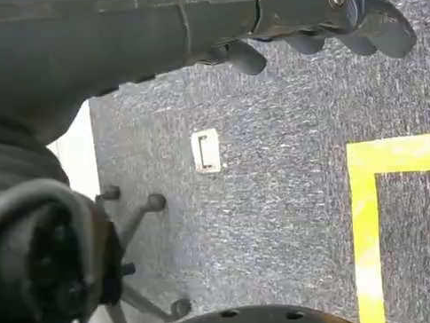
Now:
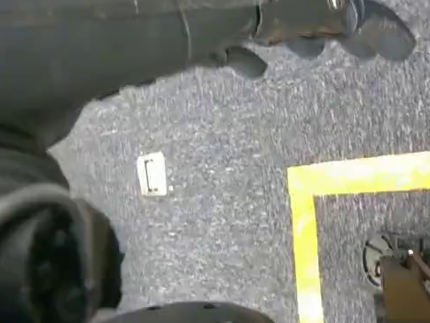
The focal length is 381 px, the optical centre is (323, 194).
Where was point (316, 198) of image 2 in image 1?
[378, 176]
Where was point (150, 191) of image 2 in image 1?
[204, 167]
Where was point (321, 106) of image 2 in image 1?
[384, 75]
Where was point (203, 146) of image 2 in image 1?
[257, 122]
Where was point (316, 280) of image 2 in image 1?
[376, 263]
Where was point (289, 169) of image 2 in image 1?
[348, 146]
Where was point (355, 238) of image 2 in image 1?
[422, 220]
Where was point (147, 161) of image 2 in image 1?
[201, 138]
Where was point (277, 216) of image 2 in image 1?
[334, 194]
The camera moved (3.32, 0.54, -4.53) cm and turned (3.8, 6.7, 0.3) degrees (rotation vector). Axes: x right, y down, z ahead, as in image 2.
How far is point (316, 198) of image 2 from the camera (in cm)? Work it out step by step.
Same point in image 1: (378, 176)
Lens distortion: small
Corrected for the turn = (378, 176) rotated by (-3.8, -6.7, -0.3) degrees = (333, 201)
Disparity in x = 333 − 316 = 17 px
Pixels from centre = 333 − 323 = 10 px
Depth = (focal length × move right − pixels from centre × move ahead) ÷ disparity = (381 × 3.32 − 10 × (-4.53)) ÷ 17 = (1264.92 − (-45.3)) ÷ 17 = 1310.22 ÷ 17 = 77.1 cm
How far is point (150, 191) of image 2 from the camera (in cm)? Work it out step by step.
Same point in image 1: (204, 167)
Lens distortion: small
Corrected for the turn = (204, 167) rotated by (-3.8, -6.7, -0.3) degrees = (153, 192)
Disparity in x = 153 − 150 = 3 px, too small to triangulate
Depth by eye ≈ 106.7 cm
